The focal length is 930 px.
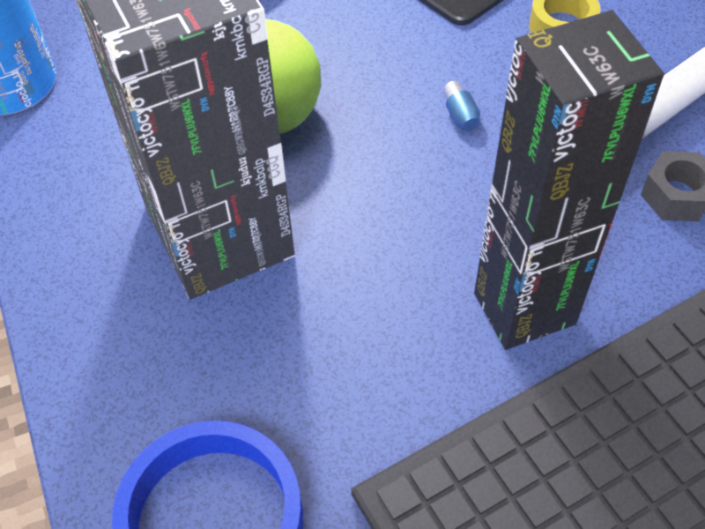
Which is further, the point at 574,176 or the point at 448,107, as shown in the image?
the point at 448,107

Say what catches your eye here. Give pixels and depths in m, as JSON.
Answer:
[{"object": "nut", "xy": [671, 197], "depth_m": 0.553}, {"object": "plug", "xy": [462, 107], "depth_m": 0.601}, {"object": "box", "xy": [198, 130], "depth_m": 0.440}]

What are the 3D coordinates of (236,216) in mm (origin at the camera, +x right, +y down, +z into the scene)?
(-63, -26, 503)

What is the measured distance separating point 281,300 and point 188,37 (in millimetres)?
191

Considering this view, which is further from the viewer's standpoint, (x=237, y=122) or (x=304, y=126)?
(x=304, y=126)

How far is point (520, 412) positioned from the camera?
48.1 cm

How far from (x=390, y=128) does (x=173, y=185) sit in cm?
20.0

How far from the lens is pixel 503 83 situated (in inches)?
25.09

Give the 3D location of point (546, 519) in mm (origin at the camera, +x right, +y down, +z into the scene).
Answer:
(94, 124, 448)

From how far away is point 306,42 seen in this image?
58.2 centimetres

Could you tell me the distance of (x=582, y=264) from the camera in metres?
0.470

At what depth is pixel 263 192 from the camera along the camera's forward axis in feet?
1.636

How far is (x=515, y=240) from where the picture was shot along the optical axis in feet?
1.478

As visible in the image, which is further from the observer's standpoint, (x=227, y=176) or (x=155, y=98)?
(x=227, y=176)

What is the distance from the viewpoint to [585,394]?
0.485 metres

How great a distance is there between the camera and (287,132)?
616 millimetres

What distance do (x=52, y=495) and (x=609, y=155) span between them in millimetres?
323

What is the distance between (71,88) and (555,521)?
42.9cm
